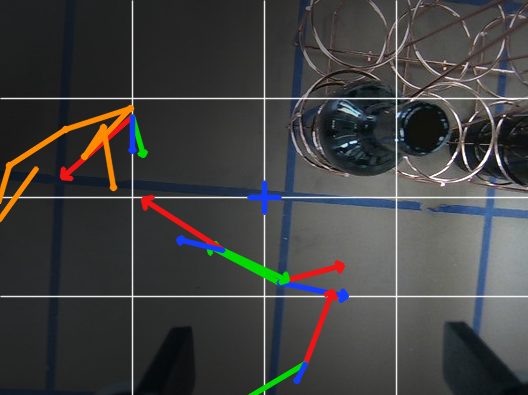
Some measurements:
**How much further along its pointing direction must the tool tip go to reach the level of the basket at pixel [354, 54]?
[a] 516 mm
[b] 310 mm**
b

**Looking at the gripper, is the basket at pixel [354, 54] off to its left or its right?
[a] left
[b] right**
b

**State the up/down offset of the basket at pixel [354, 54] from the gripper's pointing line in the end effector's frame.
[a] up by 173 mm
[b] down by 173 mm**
a

